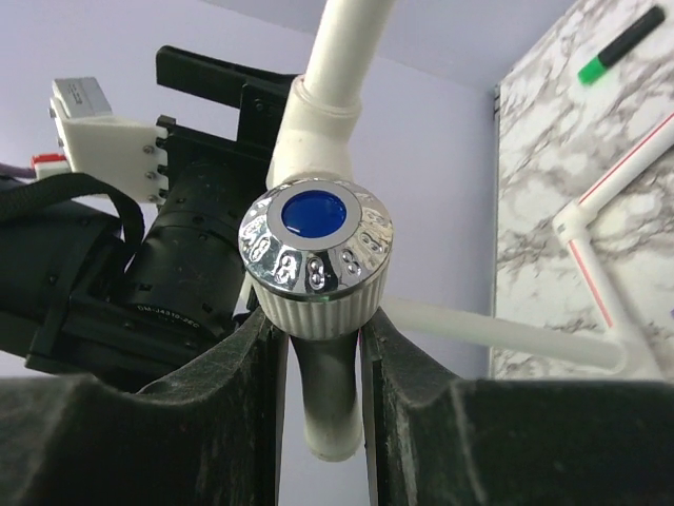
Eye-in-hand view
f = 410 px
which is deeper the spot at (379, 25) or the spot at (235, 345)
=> The spot at (379, 25)
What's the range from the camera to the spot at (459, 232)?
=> ~731 mm
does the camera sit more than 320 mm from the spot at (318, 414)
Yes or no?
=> No
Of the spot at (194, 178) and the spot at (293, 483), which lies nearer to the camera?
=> The spot at (194, 178)
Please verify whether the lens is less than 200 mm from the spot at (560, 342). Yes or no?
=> No
